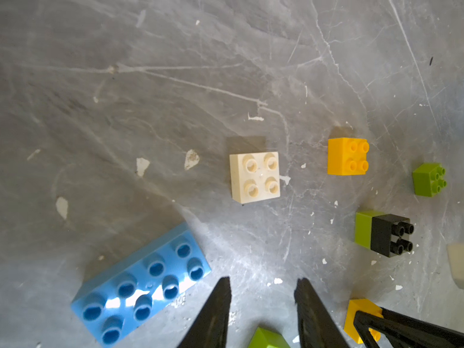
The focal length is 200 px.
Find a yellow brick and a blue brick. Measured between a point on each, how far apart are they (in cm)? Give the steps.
Yellow brick: pixel (348, 151), depth: about 17.7 cm
Blue brick: pixel (117, 300), depth: about 10.8 cm
Offset across the image: about 17.5 cm
Depth offset = 17.7 - 10.8 = 6.9 cm
Total distance = sqrt(offset across the image^2 + depth offset^2) = sqrt(17.5^2 + 6.9^2) = 18.8 cm
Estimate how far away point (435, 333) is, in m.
0.166
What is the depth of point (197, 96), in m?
0.136
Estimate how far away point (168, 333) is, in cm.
13.9
